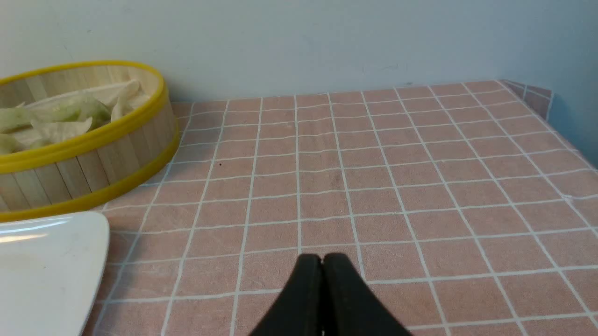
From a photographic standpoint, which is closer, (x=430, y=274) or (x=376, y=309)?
(x=376, y=309)

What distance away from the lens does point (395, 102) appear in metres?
0.57

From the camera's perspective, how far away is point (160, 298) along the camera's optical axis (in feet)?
1.04

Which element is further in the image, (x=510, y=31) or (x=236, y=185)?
(x=510, y=31)

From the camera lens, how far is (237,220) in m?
0.39

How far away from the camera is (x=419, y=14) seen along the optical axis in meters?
0.56

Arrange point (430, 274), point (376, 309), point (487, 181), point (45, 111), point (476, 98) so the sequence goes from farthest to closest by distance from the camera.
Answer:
point (476, 98) → point (45, 111) → point (487, 181) → point (430, 274) → point (376, 309)

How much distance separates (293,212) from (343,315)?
1.016 ft

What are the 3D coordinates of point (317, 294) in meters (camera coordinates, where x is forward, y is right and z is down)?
(0.092, 0.002, 0.026)

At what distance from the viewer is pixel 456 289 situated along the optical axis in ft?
1.00

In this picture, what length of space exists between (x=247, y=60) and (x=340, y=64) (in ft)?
0.43

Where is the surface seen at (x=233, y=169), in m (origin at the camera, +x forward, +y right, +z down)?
(0.460, -0.081, -0.006)

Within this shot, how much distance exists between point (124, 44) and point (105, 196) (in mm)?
255

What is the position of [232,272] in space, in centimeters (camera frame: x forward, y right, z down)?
(33.4, -6.0, 7.6)

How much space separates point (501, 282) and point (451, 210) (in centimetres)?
8.4

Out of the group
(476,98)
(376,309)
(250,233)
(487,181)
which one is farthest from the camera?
(476,98)

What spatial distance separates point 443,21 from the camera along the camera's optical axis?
564mm

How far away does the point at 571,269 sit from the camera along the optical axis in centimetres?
31.4

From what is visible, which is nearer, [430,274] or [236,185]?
[430,274]

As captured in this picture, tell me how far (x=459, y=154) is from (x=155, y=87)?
35.8 cm

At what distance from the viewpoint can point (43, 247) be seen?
1.191 ft

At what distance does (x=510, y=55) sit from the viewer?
0.59 metres

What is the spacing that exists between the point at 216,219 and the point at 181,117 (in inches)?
9.44
